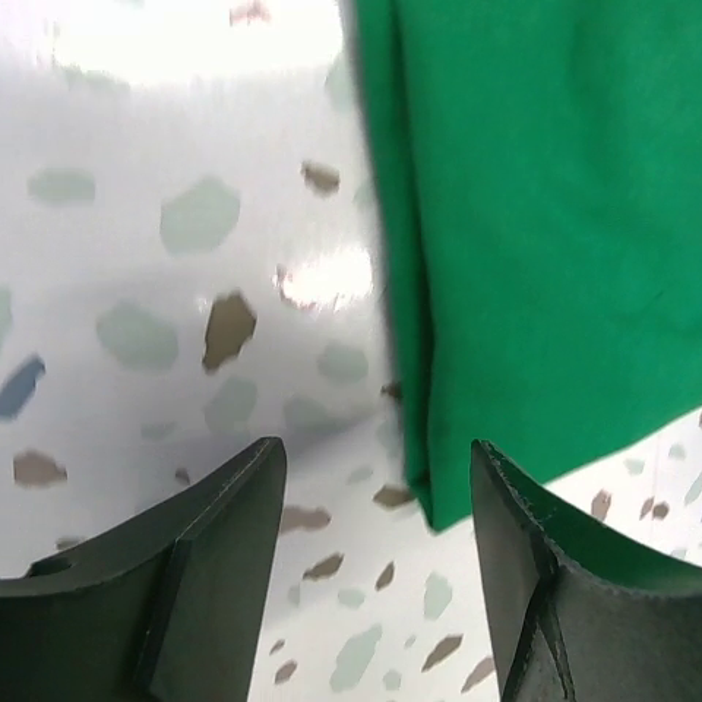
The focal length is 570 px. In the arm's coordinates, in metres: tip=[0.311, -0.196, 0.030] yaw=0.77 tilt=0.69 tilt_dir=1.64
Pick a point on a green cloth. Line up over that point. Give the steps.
Green cloth: at (610, 176)
Where the gripper would land: (346, 420)
Gap right in the image ≈ 0.082 m
Gap up in the image ≈ 0.067 m
Image right, in the arm's axes = (cos(yaw), sin(yaw)) = (cos(0.77), sin(0.77)) = (0.718, 0.696)
Image up, in the arm's axes = (-sin(yaw), cos(yaw)) = (-0.696, 0.718)
Move = gap right * image right + gap up * image up = 0.082 * (0.718, 0.696) + 0.067 * (-0.696, 0.718) = (0.012, 0.105) m
Target = tip + move = (0.311, -0.196) + (0.012, 0.105) = (0.323, -0.091) m
Length of the move = sqrt(0.012^2 + 0.105^2) = 0.106 m
Already lined up (within 0.02 m)? 0.106 >= 0.02, so no
